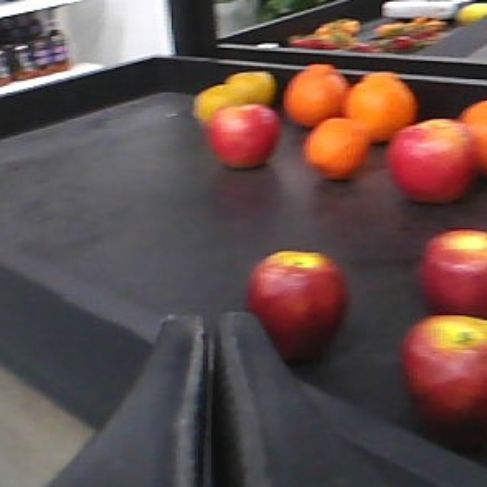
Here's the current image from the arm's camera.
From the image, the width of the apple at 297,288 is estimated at 7.7 cm.
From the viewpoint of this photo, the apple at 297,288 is 61.0 cm away.
